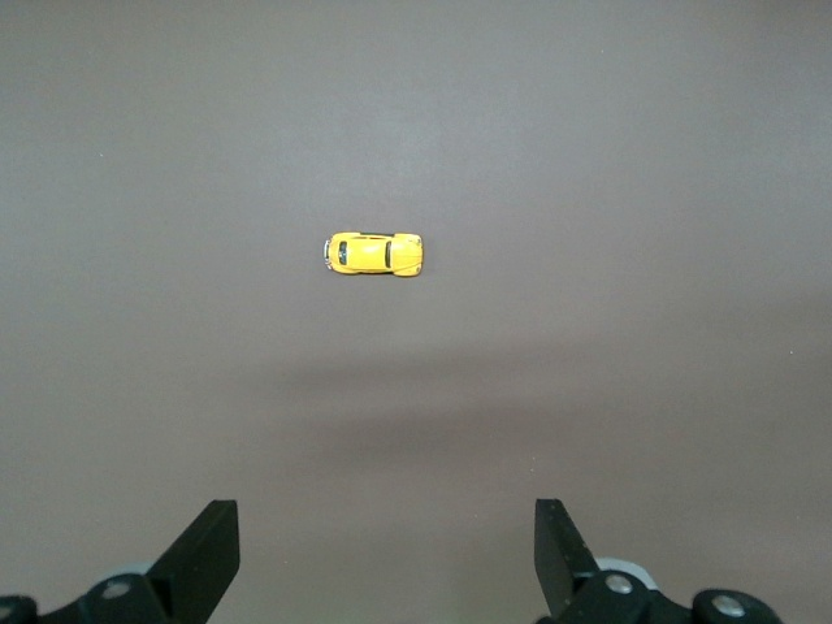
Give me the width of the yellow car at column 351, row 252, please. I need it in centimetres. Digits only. 4.3
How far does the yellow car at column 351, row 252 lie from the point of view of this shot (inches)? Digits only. 21.8
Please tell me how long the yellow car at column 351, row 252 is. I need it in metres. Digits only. 0.110
